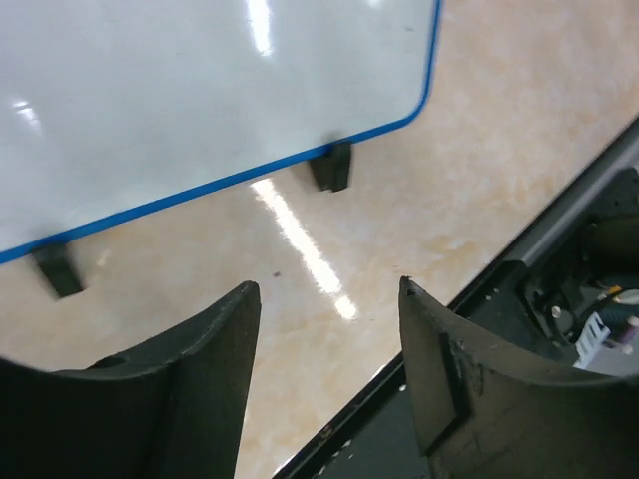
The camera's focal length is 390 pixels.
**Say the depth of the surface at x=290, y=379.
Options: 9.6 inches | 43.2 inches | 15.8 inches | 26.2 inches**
9.6 inches

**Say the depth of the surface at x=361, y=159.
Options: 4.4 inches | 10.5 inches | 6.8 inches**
10.5 inches

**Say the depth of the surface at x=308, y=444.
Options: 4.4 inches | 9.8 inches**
9.8 inches

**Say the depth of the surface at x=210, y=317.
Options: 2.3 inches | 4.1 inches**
4.1 inches

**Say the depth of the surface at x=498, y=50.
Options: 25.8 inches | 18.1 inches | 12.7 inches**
12.7 inches

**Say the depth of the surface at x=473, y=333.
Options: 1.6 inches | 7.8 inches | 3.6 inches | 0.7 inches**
3.6 inches

